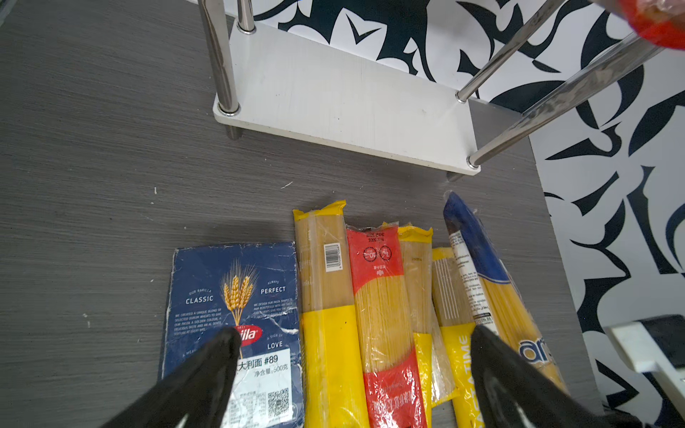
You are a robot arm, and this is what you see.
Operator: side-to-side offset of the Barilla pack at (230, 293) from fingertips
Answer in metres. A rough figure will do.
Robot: Maybe 0.14 m left.
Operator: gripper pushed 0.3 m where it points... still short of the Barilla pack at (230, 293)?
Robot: No
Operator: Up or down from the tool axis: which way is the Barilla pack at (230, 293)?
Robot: You'd move down.
